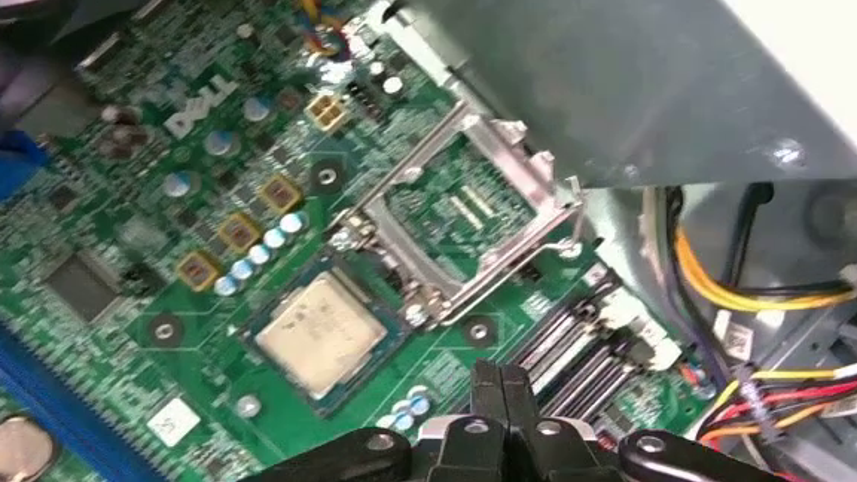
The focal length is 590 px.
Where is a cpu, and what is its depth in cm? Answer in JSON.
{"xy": [316, 335], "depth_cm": 19.7}
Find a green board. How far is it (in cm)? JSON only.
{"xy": [162, 170], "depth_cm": 19.8}
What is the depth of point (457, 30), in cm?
17.0
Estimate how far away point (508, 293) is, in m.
0.209
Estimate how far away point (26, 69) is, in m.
0.144
